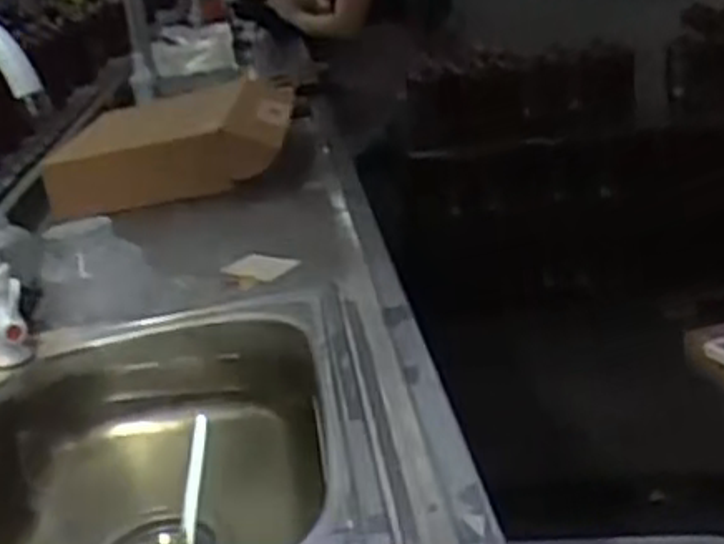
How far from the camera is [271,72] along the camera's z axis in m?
2.282

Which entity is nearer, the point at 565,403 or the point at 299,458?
the point at 299,458

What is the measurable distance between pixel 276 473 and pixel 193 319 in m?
0.193

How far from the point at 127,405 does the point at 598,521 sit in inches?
44.04

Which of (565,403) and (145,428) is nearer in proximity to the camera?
(145,428)

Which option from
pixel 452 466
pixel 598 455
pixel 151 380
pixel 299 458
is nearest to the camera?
pixel 452 466

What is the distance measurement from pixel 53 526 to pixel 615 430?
1231 millimetres

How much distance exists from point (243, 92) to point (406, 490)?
98.2 cm

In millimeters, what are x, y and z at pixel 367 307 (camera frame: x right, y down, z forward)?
(5, 33, 913)

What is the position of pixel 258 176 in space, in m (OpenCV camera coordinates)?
(-0.145, -0.133, 1.389)

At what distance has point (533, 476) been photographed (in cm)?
179.8

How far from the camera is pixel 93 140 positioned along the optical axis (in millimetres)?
1428

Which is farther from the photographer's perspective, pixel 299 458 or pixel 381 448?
pixel 299 458

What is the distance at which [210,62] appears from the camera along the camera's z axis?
8.877 ft

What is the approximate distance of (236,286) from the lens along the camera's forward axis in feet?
3.342

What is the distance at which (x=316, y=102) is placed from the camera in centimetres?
199.3

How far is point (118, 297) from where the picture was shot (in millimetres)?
999

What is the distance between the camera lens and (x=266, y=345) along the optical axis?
3.090ft

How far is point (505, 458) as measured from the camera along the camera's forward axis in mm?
1800

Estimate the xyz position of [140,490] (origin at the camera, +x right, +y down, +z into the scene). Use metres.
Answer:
(-0.194, 0.191, 0.865)

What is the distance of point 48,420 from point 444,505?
47.8cm

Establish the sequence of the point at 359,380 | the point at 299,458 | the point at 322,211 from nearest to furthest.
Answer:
the point at 359,380 < the point at 299,458 < the point at 322,211

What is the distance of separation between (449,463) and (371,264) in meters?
0.363
